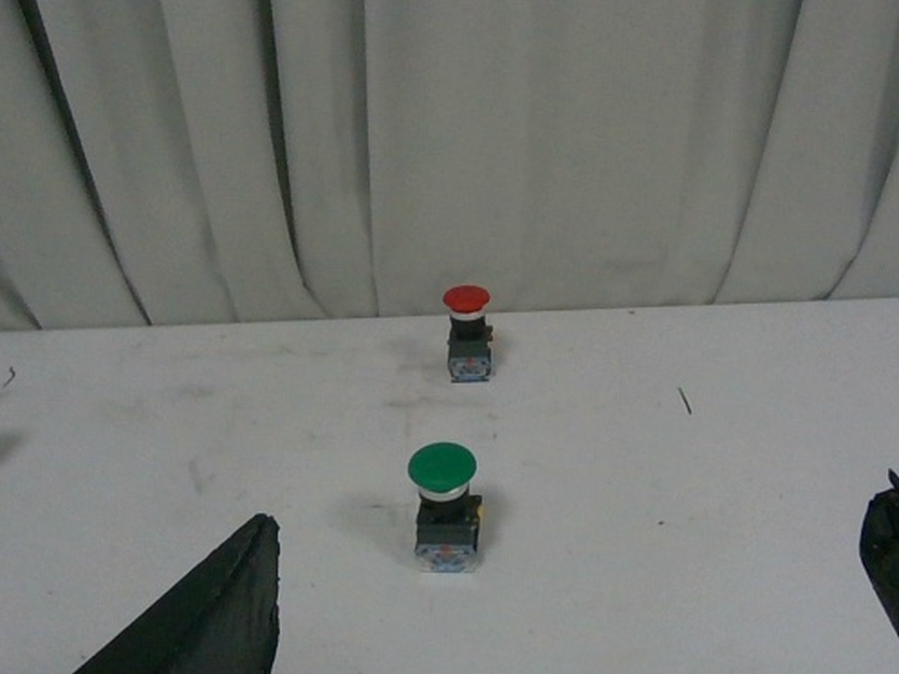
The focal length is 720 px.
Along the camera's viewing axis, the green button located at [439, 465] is 39.9 centimeters out.
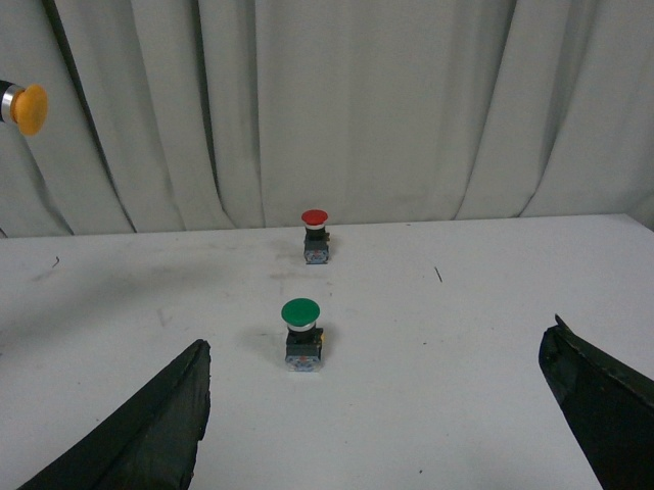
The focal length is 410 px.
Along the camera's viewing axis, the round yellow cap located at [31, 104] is 31.0 centimeters out.
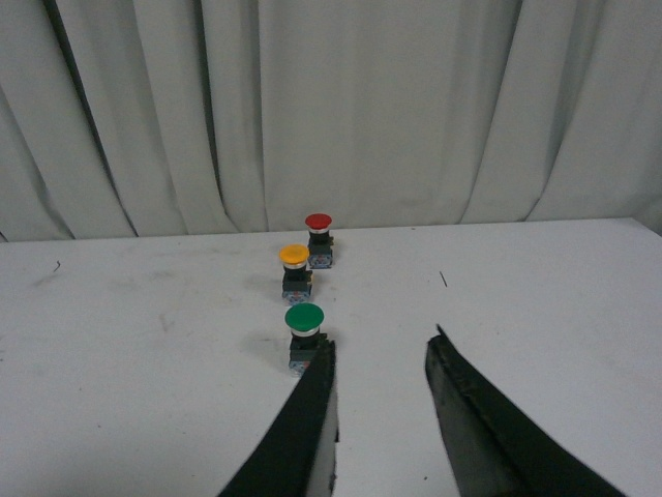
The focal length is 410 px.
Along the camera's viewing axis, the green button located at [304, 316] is 40.0 centimeters out.
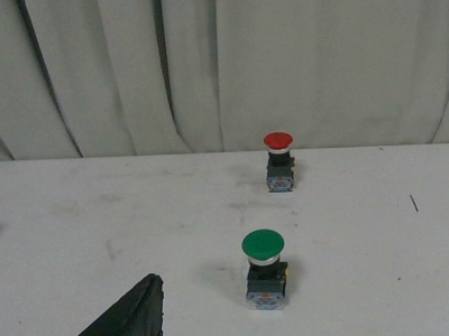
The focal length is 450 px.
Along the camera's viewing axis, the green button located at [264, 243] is 40.0 centimeters out.
